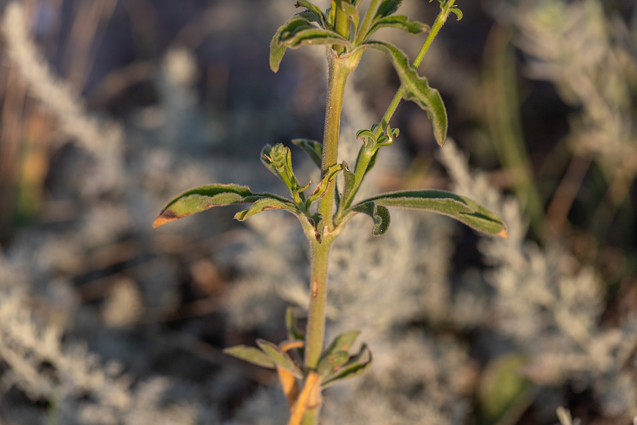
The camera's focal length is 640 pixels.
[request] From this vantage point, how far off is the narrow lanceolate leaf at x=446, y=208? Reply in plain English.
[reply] It's about 16.3 cm away.
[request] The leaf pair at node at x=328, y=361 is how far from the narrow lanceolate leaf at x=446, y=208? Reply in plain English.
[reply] It's about 5.6 cm.
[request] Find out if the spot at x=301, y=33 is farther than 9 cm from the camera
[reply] Yes.
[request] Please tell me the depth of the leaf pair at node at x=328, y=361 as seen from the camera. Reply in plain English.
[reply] That's 18.2 cm.
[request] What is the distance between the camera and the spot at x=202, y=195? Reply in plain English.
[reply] Close to 16.2 cm.
